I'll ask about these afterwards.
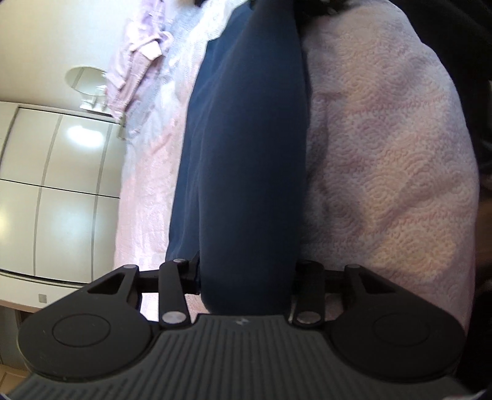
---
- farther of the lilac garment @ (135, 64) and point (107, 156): point (107, 156)
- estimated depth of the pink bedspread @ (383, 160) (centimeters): 9.4
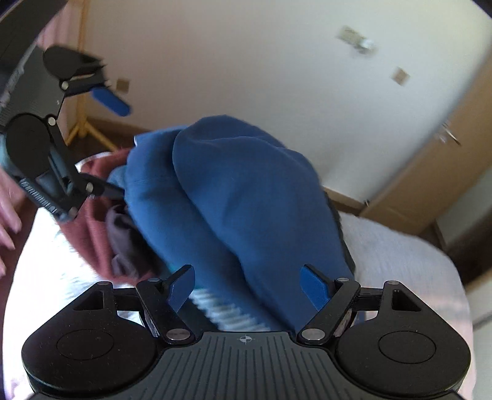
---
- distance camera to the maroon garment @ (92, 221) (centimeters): 26.5
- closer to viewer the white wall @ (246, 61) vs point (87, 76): point (87, 76)
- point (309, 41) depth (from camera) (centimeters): 98.5
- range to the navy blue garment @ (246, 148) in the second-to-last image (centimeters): 9.7
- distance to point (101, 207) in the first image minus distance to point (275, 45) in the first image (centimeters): 182.9
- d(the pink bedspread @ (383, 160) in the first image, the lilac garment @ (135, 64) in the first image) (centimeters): 103.7
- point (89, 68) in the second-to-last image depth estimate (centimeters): 135.7
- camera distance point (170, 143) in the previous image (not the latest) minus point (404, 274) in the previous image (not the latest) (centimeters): 42.7
